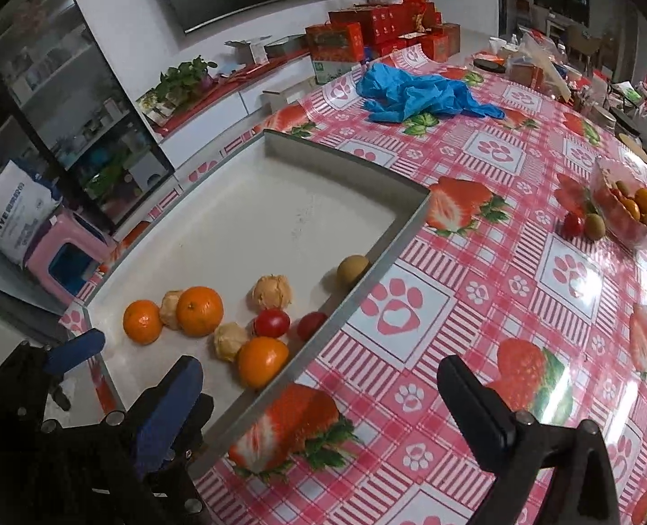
Which is farther from the spot the photo was taken from, the blue cloth at x=421, y=91 or the red tablecloth at x=485, y=286?
Answer:
The blue cloth, by depth.
how about pixel x=299, y=458, is it farther than 2 inches from the camera
Answer:
Yes.
Which one is more distant from the lens: pixel x=167, y=241 or pixel x=269, y=78?
Answer:
I think pixel x=269, y=78.
What's the 3D distance the red tablecloth at x=485, y=286 to the blue cloth at x=421, y=91?
Answer:
I get 11.1 inches.
Range to pixel x=467, y=349?
Answer:
It's roughly 6.6 inches from the lens.
Along the viewing direction, how far away is pixel x=378, y=172?
Answer:
Depth: 9.2 inches.
